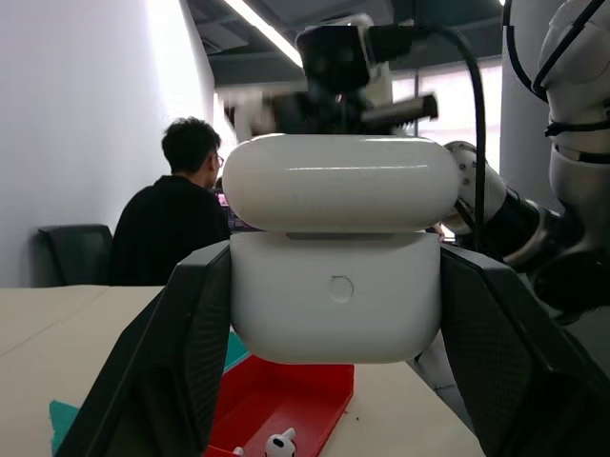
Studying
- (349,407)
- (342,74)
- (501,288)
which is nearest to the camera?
(501,288)

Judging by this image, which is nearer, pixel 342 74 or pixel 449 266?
pixel 449 266

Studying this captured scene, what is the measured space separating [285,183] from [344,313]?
0.105 ft

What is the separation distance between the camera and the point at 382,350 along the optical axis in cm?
8.4

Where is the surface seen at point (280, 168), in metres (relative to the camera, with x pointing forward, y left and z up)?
(0.079, 0.005, 0.013)

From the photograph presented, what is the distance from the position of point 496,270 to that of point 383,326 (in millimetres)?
26

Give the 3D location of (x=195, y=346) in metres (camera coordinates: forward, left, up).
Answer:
(0.066, 0.019, -0.021)

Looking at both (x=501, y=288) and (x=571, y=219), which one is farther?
(x=571, y=219)

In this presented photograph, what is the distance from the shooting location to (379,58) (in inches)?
8.53

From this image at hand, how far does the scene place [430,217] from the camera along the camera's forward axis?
0.265 ft

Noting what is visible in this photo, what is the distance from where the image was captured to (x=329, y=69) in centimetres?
22.7

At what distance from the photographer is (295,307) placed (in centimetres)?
8.5

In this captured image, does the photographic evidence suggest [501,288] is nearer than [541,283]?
Yes

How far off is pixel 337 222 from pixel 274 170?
17 mm

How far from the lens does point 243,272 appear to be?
88mm

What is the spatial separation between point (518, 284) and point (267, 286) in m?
0.051

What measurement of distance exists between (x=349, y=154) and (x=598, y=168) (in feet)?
1.026

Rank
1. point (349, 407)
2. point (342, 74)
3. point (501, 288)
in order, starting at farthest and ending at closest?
point (349, 407)
point (342, 74)
point (501, 288)

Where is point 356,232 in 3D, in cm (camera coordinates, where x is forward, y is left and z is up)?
(8.6, -1.2, -0.1)

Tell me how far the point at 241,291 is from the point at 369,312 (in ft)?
0.098

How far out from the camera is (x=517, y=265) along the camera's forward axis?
1.113ft

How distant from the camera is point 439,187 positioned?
78 mm

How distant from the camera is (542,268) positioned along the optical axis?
0.333 m
